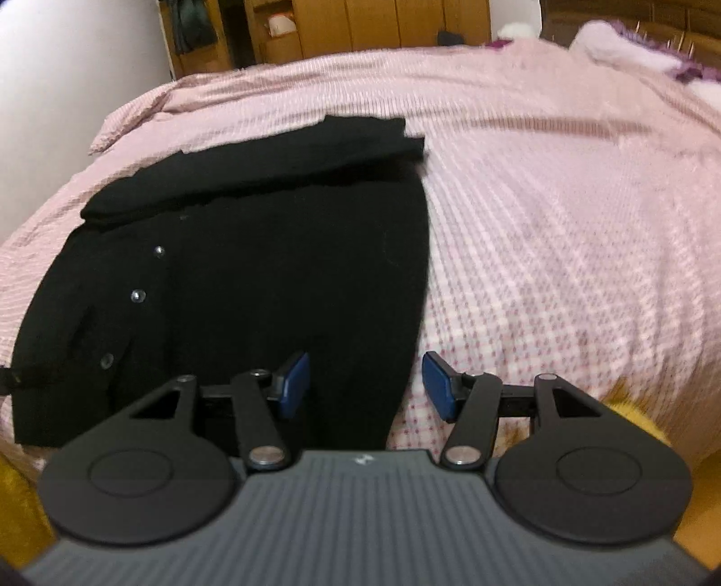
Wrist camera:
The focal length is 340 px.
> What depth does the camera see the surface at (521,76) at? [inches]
27.3 in.
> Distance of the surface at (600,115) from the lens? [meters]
0.371 m.
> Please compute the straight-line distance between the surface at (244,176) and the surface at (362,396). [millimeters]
281 mm.
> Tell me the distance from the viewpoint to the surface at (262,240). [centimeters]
23.5 cm.
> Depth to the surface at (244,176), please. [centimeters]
33.3 cm.
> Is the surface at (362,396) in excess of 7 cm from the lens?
Yes.
